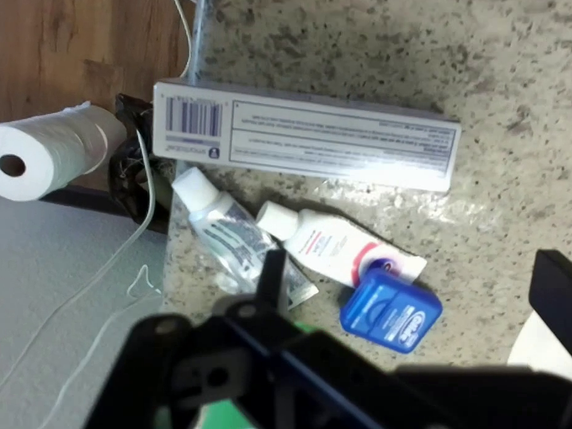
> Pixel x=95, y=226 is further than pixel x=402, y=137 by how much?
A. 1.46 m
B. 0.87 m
B.
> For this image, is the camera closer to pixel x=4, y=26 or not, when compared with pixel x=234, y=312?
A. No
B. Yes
A.
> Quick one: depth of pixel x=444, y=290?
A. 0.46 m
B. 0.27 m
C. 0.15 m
B.
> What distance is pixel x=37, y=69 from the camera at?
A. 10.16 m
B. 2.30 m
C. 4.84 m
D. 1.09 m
D.
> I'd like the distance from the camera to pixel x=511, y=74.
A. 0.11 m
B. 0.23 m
B.
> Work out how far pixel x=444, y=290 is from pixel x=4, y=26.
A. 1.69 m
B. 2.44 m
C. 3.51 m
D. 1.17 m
D.
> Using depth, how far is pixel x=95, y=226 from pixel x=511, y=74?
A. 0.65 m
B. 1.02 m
B.
